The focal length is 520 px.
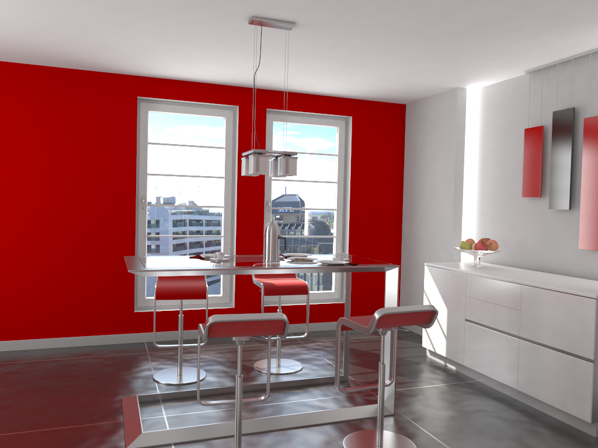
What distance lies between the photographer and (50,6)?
3.27 m

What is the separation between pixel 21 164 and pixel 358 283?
3.63m

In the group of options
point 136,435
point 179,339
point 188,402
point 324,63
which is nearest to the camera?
point 136,435

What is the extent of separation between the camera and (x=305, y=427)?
10.5ft

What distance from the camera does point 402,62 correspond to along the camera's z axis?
4337mm

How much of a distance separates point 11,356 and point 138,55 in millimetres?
2831

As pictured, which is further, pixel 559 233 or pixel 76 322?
pixel 76 322

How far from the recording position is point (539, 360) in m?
3.53

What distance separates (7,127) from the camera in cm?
464

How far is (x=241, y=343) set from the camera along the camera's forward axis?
2.65 m

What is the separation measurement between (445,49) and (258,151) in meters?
1.75

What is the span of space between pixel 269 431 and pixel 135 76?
3554 mm

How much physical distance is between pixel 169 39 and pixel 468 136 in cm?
310

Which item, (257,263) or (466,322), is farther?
(466,322)

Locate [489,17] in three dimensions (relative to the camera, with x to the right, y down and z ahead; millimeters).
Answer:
(1207, -1311, 3288)

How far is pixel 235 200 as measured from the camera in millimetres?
5457

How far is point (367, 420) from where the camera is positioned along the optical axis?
3339 millimetres

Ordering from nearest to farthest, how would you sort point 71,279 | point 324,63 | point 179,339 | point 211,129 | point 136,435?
point 136,435
point 179,339
point 324,63
point 71,279
point 211,129

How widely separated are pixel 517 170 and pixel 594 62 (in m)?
1.08

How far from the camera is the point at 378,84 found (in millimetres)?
5131

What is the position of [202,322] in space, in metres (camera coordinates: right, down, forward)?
(-0.99, 1.01, 5.31)

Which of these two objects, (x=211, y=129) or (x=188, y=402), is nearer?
(x=188, y=402)

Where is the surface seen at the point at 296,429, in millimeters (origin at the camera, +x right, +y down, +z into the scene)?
(-16, 1265, 3190)
